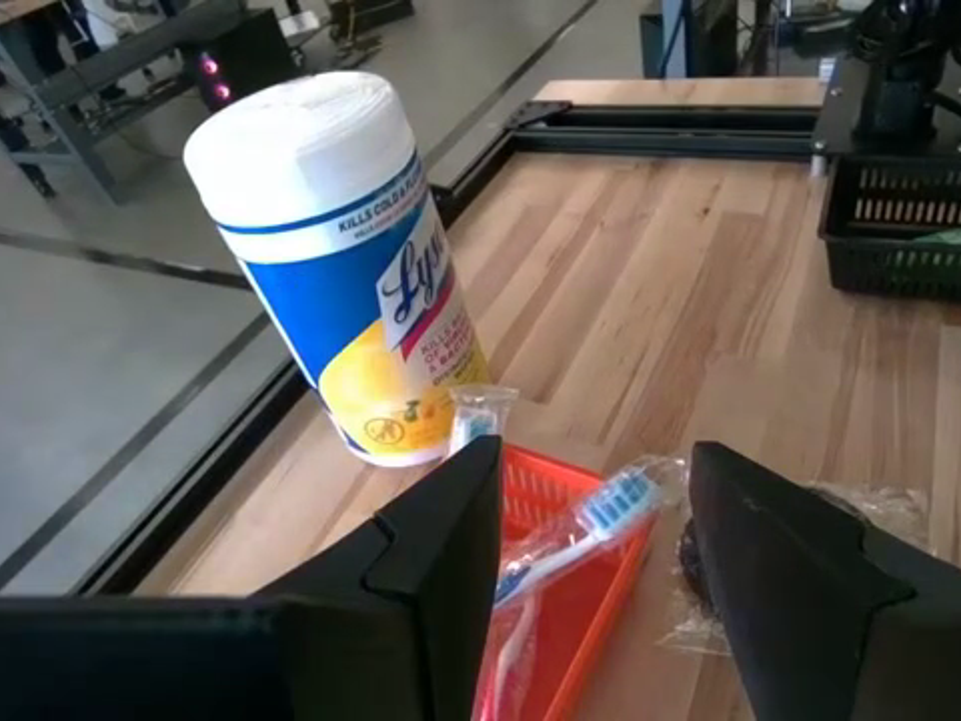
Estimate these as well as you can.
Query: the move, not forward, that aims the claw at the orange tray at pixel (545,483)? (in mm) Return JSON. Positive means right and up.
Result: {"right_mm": -7, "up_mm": -115}
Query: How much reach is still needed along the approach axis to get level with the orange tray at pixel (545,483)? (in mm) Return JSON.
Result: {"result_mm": 195}
